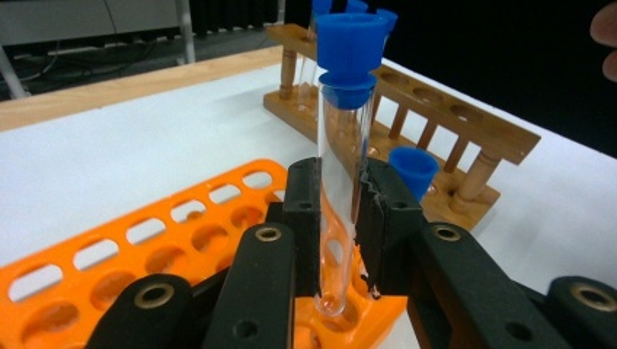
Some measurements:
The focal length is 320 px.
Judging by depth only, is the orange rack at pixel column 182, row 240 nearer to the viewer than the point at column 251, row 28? Yes.
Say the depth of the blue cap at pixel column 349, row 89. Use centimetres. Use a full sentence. In this image, the depth of the blue cap at pixel column 349, row 89 is roughly 6.2 cm.
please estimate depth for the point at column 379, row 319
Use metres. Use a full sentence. The camera sees the point at column 379, row 319 at a depth of 0.136 m.
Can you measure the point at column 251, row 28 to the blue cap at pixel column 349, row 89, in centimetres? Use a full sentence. distance from the point at column 251, row 28 to the blue cap at pixel column 349, row 89 is roughly 259.8 cm
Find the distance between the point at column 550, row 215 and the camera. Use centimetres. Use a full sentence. In camera coordinates, the point at column 550, row 215 has a depth of 27.1 cm.
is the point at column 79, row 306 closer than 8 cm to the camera No.
